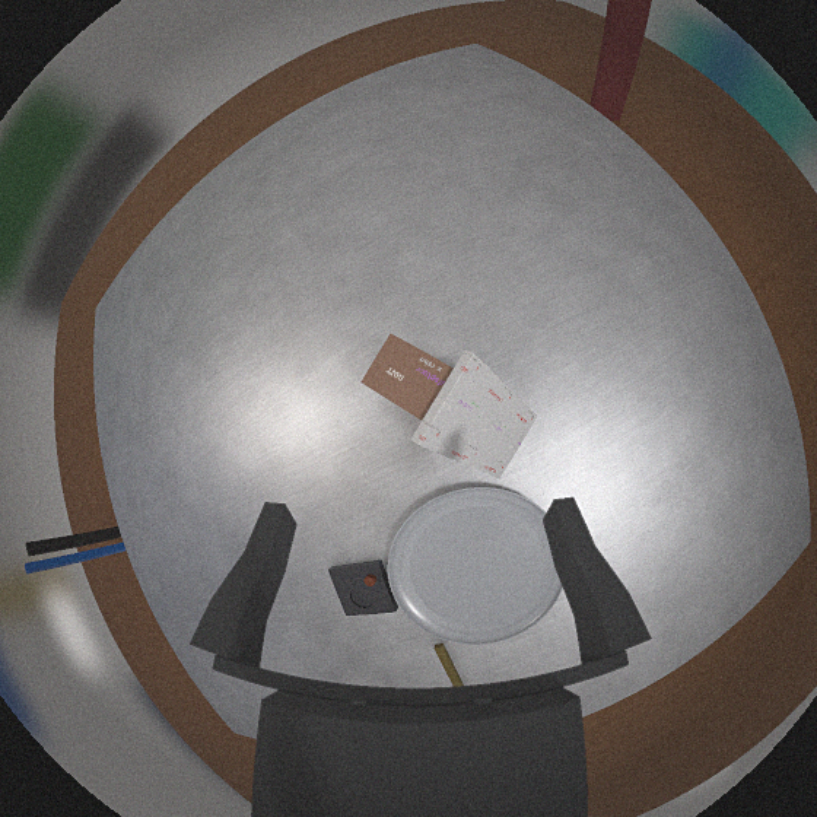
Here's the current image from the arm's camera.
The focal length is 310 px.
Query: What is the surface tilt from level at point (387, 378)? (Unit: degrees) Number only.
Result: 0
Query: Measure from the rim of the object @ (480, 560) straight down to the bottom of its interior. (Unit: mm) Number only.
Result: 11
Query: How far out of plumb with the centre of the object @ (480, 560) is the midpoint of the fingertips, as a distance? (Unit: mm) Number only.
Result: 113
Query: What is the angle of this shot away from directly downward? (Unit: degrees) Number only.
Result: 13
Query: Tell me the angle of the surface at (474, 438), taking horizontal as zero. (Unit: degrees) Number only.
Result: 55
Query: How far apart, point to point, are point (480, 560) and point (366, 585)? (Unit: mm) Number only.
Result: 126
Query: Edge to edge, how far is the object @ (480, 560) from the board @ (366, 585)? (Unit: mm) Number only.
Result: 6
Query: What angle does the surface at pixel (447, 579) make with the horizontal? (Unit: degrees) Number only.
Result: 0
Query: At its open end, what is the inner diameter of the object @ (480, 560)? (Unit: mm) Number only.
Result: 181
